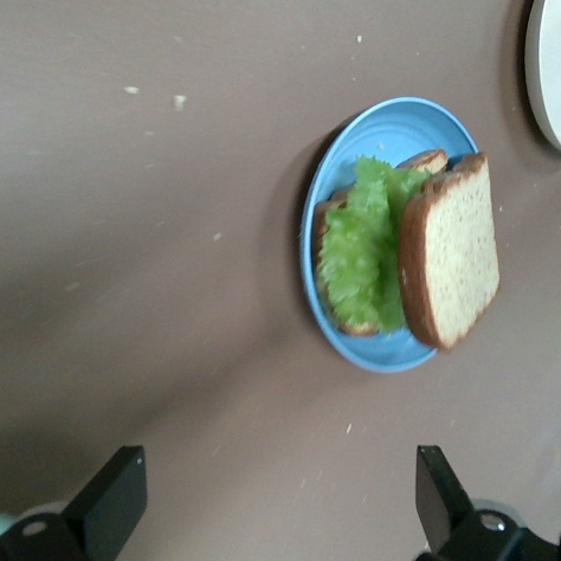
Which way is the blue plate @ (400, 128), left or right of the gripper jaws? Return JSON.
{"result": "right"}
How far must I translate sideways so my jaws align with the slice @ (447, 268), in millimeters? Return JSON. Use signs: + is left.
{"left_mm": -94}
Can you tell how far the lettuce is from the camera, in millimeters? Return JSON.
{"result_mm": 295}
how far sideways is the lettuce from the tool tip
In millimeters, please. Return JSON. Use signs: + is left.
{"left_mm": -41}
